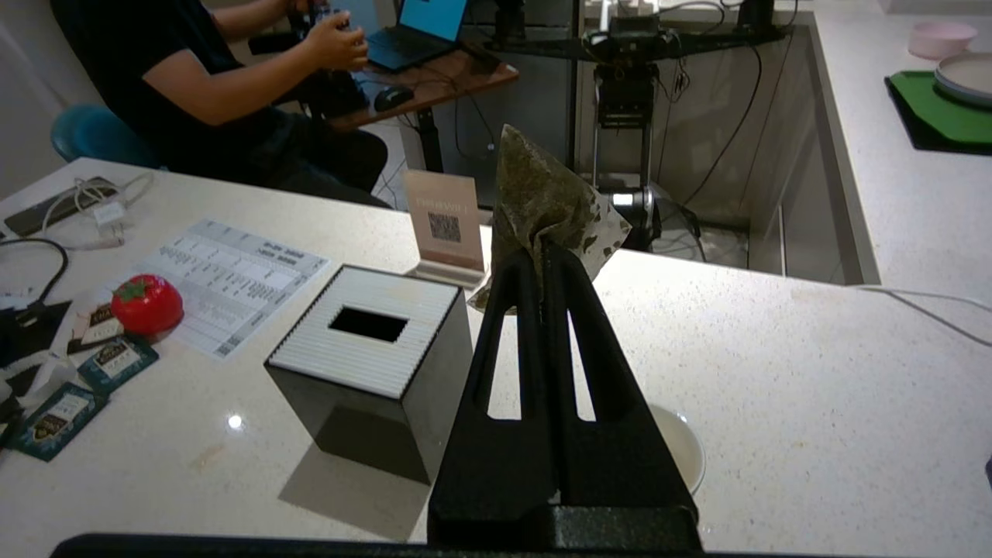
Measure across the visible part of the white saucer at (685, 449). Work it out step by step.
Actual size ≈ 6.4 cm
Endpoints: (666, 408), (701, 481)
Apparent size = √((701 - 666)² + (481 - 408)²) = 81 px
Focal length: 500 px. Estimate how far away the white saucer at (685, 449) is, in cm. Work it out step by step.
Distance from the camera = focal length × actual size / apparent size = 500 × 6.4 / 81 = 39.5 cm
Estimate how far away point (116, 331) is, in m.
0.668
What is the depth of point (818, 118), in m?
1.105
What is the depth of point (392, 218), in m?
0.830
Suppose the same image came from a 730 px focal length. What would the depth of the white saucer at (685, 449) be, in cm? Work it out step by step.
Distance from the camera = focal length × actual size / apparent size = 730 × 6.4 / 81 = 57.7 cm
